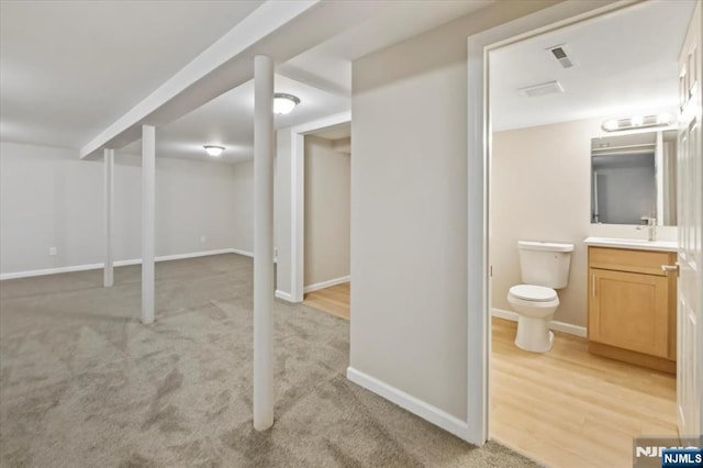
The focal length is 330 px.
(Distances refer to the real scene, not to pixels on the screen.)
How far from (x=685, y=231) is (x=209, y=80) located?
2758mm

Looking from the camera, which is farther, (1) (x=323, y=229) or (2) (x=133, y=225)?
(2) (x=133, y=225)

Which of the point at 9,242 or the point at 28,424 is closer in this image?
the point at 28,424

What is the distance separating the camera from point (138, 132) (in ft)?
12.1

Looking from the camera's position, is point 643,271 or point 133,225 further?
point 133,225

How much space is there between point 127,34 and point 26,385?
2396 mm

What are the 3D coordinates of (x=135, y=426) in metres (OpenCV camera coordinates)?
(-1.18, 1.06, 1.78)

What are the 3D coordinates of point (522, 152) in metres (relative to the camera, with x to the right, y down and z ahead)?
(1.81, -0.87, 3.45)

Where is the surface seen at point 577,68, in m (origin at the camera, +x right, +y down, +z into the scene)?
(1.43, -1.05, 2.06)

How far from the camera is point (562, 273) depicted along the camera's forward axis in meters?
3.08

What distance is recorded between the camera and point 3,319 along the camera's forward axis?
3.48 meters

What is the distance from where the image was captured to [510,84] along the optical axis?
233cm

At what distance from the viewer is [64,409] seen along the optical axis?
1942 mm

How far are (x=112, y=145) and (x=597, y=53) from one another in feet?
18.0

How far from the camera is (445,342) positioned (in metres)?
1.80

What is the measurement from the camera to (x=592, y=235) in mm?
3064

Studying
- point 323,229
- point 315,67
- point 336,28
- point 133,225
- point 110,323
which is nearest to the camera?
point 336,28

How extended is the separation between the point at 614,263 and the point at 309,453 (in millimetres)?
2616

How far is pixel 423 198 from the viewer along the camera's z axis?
187 centimetres

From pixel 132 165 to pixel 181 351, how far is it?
5.46 m

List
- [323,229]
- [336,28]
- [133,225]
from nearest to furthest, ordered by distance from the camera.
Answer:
[336,28], [323,229], [133,225]

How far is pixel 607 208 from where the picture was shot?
3.00m

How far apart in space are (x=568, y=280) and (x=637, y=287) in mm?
715
